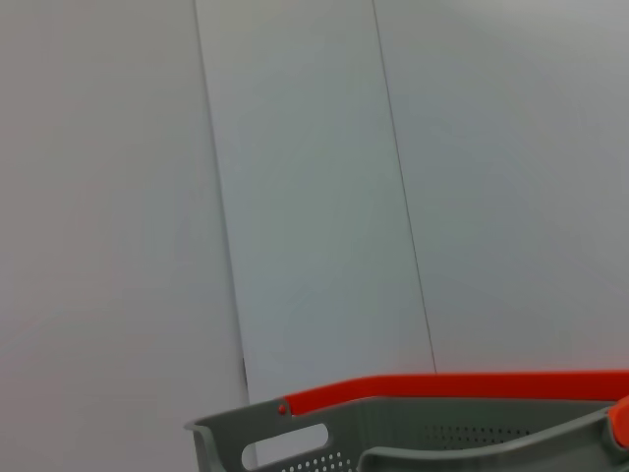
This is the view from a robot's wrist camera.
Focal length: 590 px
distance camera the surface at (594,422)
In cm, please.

About 36.4 cm

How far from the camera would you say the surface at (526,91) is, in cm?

About 55.0 cm

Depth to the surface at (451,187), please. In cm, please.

About 62.8 cm

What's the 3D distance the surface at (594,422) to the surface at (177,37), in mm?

About 883 mm

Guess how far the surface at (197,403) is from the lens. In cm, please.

About 91.1 cm

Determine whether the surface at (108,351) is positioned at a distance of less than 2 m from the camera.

Yes

